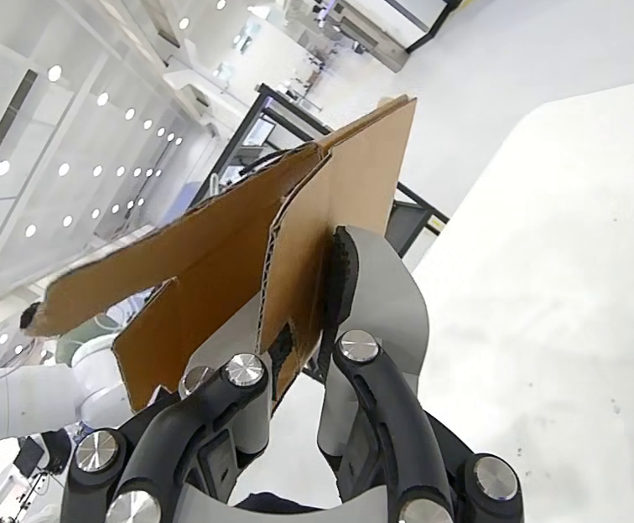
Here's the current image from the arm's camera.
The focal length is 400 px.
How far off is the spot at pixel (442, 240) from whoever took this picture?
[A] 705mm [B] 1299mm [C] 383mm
A
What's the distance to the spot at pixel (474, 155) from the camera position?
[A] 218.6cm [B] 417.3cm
A
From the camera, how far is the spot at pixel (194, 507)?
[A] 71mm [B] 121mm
A
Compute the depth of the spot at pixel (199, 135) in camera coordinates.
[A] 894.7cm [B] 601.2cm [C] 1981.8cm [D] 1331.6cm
B
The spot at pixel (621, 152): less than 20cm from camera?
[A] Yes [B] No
B
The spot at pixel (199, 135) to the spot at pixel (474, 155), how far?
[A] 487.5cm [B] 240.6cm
A
